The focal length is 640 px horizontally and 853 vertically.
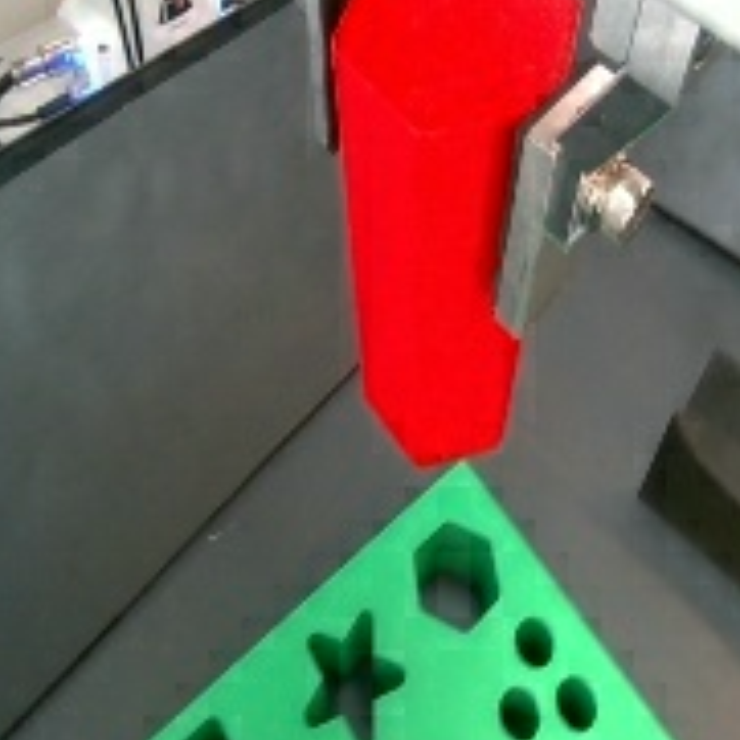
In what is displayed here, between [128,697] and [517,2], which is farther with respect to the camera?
[128,697]

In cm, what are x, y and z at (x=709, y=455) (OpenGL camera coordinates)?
(25.3, -4.8, -46.8)

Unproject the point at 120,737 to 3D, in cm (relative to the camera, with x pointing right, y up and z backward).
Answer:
(-14.8, -16.4, -39.3)

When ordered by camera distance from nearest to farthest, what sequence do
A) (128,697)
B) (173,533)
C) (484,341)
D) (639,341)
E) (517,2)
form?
1. (517,2)
2. (484,341)
3. (128,697)
4. (173,533)
5. (639,341)

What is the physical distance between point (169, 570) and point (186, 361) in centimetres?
10.6

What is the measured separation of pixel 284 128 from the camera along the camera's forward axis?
0.479 m

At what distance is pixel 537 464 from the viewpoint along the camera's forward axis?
477 millimetres

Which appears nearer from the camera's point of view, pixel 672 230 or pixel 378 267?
pixel 378 267

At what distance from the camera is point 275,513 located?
1.516ft

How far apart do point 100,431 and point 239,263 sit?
126mm

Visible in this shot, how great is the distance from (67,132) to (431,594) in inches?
12.77

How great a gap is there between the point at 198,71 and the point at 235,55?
0.030 metres

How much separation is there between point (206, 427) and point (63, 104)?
0.333 meters

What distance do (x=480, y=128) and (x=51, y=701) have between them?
0.404m

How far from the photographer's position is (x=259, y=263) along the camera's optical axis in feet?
1.543

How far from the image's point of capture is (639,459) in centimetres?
47.7

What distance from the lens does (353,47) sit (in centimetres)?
12.7

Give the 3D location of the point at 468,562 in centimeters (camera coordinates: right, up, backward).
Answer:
(6.4, -9.3, -41.9)

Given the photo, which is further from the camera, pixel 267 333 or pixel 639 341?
pixel 639 341

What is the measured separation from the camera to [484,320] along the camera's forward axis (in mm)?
151

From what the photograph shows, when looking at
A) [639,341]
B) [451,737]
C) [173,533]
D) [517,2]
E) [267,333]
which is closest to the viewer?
[517,2]

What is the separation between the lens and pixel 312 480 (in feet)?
1.556

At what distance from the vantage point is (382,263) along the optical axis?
14.6 cm
